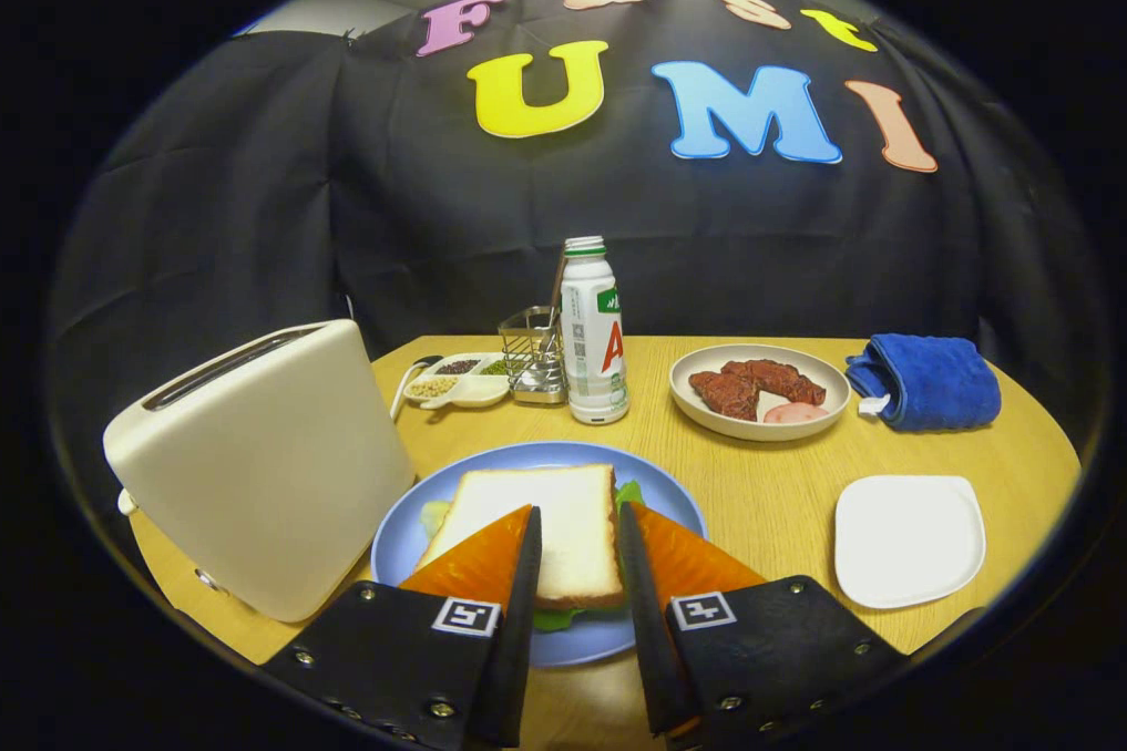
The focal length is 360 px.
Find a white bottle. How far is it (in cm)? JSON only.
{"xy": [592, 336], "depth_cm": 31.9}
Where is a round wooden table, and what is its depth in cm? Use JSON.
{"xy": [747, 485], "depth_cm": 24.0}
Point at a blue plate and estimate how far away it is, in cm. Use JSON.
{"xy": [526, 459], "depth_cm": 27.2}
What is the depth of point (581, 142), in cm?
54.1
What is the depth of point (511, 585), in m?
0.082
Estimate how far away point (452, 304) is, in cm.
70.3
